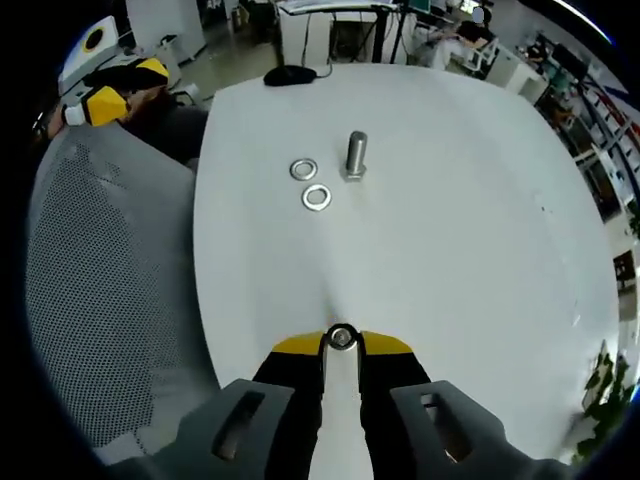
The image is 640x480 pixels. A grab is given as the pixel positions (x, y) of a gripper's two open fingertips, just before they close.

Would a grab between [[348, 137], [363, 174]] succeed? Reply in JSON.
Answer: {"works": true}

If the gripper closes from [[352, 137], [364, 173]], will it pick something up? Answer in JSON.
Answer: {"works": true}

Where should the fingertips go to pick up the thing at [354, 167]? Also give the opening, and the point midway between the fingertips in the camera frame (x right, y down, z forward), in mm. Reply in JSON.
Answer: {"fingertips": [[338, 152], [373, 158]], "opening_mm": 41, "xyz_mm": [24, -95, 227]}

